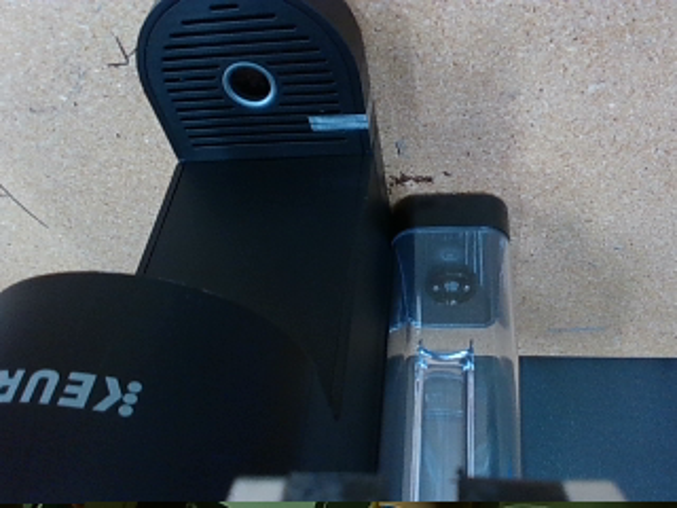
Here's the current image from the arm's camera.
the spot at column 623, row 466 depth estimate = 51.5cm
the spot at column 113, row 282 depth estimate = 19.2cm
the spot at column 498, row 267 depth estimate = 40.2cm
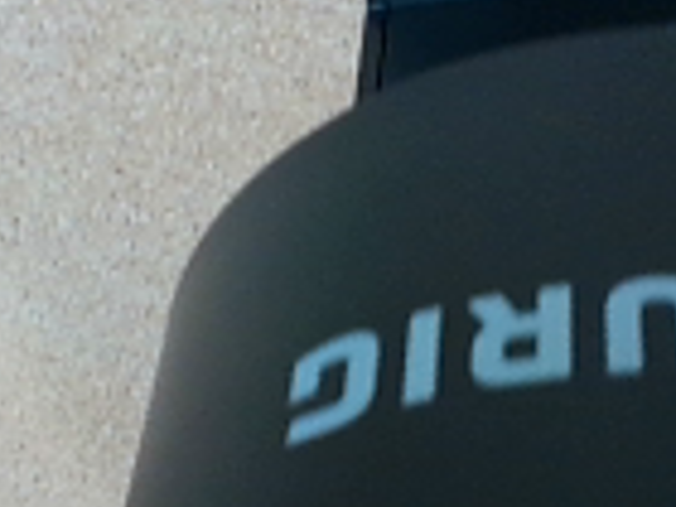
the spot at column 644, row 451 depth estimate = 10.7cm
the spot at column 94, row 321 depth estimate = 47.9cm
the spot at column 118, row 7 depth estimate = 38.9cm
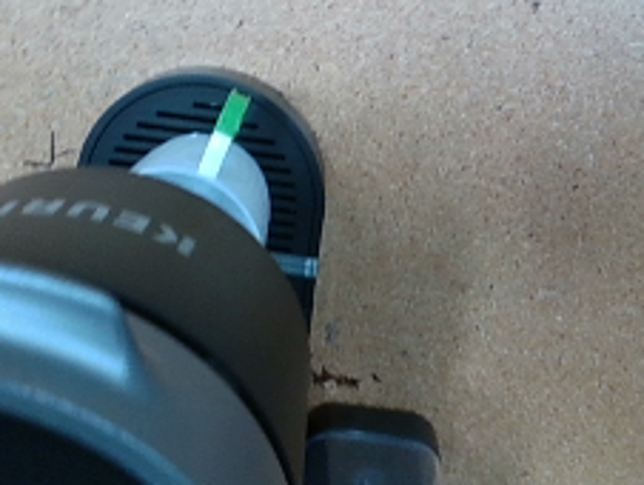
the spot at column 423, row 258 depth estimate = 45.6cm
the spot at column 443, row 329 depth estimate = 46.8cm
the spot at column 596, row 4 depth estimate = 41.3cm
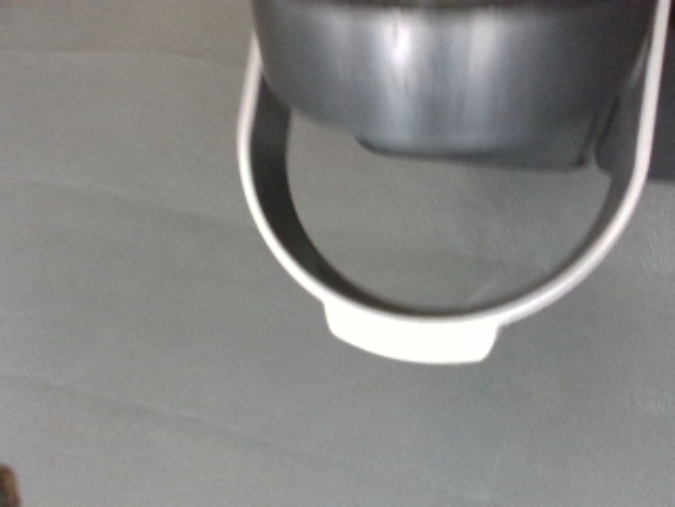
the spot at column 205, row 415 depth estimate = 41.6cm
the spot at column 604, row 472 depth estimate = 36.1cm
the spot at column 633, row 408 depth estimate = 37.0cm
